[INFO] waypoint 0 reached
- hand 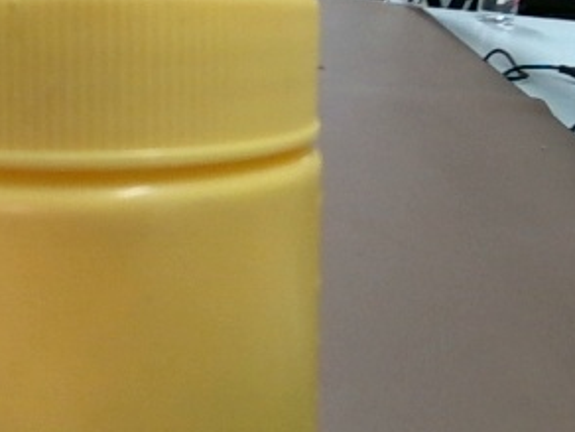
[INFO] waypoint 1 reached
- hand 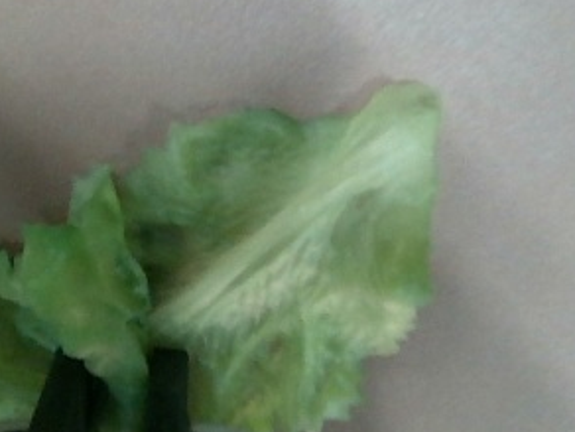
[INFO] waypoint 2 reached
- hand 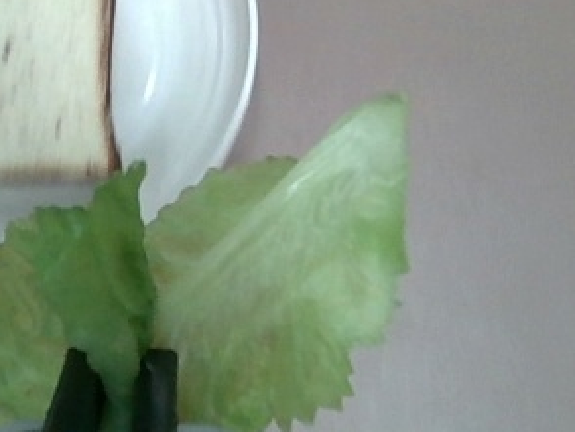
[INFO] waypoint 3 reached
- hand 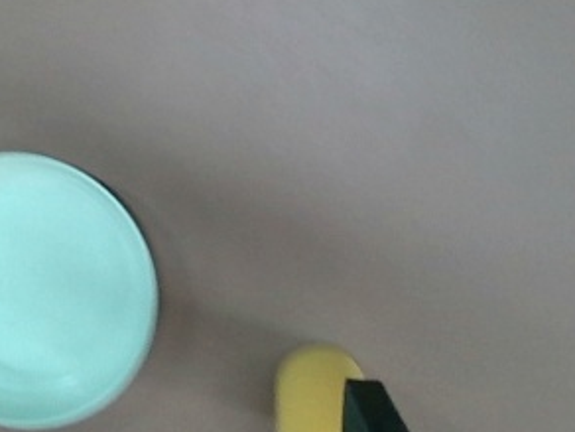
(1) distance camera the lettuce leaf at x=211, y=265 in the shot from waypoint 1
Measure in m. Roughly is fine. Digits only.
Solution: 0.15
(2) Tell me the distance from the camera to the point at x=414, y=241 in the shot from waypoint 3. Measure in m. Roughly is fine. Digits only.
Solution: 0.55
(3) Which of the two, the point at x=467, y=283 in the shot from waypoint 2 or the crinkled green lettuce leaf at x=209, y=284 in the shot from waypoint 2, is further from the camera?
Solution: point at x=467, y=283 in the shot from waypoint 2
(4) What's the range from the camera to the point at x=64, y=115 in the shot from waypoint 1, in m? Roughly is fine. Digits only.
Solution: 0.15
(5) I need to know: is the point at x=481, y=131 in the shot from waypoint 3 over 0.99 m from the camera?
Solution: No.
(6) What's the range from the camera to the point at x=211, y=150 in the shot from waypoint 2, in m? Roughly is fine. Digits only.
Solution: 0.30
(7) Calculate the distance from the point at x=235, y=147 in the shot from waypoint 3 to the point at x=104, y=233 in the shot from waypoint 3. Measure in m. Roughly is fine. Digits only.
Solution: 0.11
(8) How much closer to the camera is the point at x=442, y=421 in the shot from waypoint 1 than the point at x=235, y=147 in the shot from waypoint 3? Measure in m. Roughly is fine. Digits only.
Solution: 0.37
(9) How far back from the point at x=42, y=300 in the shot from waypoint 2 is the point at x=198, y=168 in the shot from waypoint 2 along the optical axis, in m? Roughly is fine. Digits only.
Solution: 0.13
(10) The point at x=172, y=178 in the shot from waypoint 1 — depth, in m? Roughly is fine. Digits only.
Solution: 0.15
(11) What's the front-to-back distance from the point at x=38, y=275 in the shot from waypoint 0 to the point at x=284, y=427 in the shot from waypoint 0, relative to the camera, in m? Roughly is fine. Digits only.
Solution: 0.02
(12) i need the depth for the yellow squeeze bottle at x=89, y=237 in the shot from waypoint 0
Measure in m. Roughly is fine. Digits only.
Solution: 0.08
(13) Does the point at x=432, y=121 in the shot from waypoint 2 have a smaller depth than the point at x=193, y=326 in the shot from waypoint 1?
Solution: No.
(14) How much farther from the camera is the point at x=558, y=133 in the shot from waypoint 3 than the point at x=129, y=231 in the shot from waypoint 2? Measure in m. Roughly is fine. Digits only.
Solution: 0.38
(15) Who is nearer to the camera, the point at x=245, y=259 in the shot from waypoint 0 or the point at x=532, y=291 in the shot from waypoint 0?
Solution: point at x=245, y=259 in the shot from waypoint 0
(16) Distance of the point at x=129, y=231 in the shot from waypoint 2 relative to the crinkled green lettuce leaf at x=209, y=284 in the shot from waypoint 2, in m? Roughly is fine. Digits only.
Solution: 0.02
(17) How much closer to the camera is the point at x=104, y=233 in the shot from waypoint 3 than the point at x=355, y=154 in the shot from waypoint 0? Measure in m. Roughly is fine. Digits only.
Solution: 0.22
